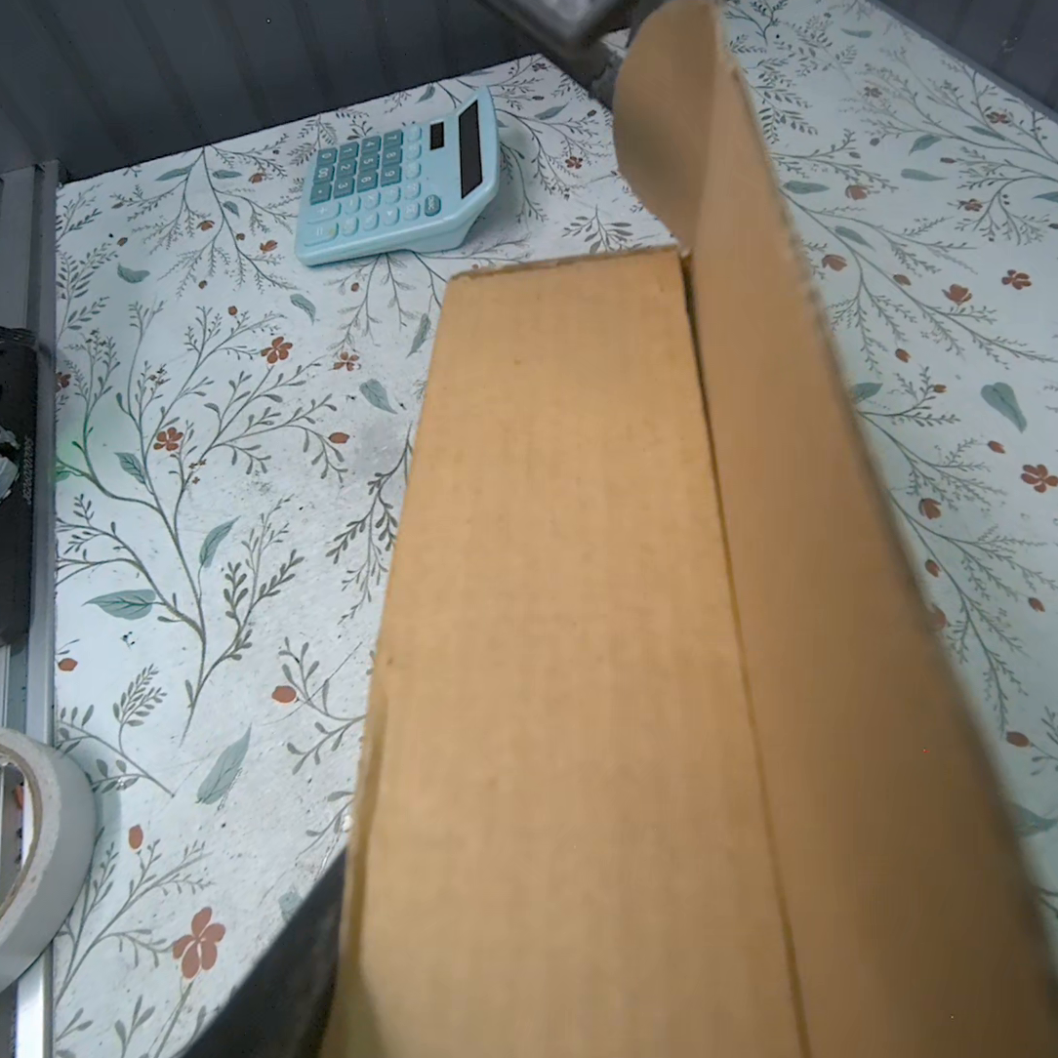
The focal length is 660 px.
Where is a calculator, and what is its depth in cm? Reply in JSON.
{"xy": [403, 187], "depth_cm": 44.7}
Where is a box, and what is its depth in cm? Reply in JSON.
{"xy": [689, 871], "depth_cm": 6.4}
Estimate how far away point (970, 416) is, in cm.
34.9
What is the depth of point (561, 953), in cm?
6.2
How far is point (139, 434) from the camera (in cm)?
37.2
